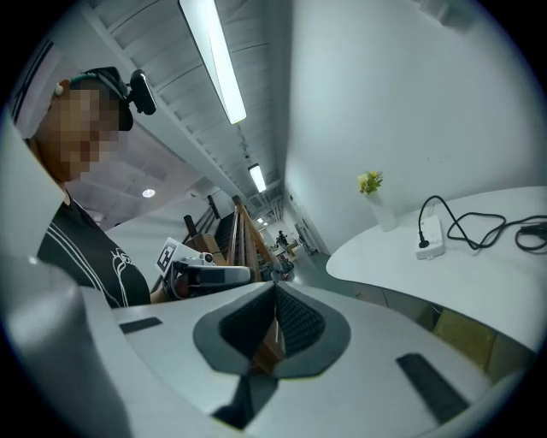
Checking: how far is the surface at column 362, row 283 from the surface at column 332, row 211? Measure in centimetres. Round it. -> 139 centimetres.
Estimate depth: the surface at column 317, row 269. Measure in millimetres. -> 2722 millimetres.
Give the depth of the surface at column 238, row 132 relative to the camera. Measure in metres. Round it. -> 1.64 metres.
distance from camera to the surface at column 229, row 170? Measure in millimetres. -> 2337 millimetres.
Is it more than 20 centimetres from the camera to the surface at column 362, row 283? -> Yes.
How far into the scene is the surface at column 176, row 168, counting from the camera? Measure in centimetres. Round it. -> 221 centimetres.
